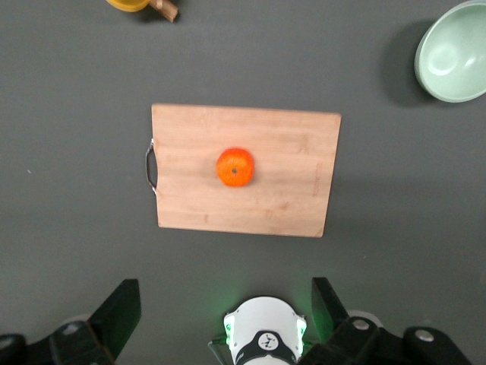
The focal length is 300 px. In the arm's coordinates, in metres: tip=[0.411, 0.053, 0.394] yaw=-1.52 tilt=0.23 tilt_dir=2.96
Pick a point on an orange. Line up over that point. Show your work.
Orange: pixel (235, 163)
Spot straight below the gripper: (250, 157)
Gap right in the picture ≈ -0.022 m
Gap up in the picture ≈ -0.005 m
Picture right, in the arm's axes = (cos(yaw), sin(yaw)) = (cos(-1.52), sin(-1.52)) = (0.051, -0.999)
Picture up, in the arm's axes = (-sin(yaw), cos(yaw)) = (0.999, 0.051)
Move = gap right × picture right + gap up × picture up = -0.022 × (0.051, -0.999) + (-0.005) × (0.999, 0.051) = (-0.006, 0.022) m
Target = tip + move = (0.411, 0.053) + (-0.006, 0.022) = (0.405, 0.075) m
Length of the move = √((-0.006)² + 0.022²) = 0.023 m
Lined up already (within 0.02 m)? 0.023 ≥ 0.02, so no
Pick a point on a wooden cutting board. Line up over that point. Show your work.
Wooden cutting board: pixel (291, 144)
Spot straight below the gripper: (250, 157)
Gap right in the picture ≈ 0.073 m
Gap up in the picture ≈ 0.017 m
Picture right, in the arm's axes = (cos(yaw), sin(yaw)) = (cos(-1.52), sin(-1.52)) = (0.051, -0.999)
Picture up, in the arm's axes = (-sin(yaw), cos(yaw)) = (0.999, 0.051)
Move = gap right × picture right + gap up × picture up = 0.073 × (0.051, -0.999) + 0.017 × (0.999, 0.051) = (0.021, -0.072) m
Target = tip + move = (0.411, 0.053) + (0.021, -0.072) = (0.432, -0.019) m
Length of the move = √(0.021² + (-0.072)²) = 0.075 m
Lined up already (within 0.02 m)? 0.075 ≥ 0.02, so no
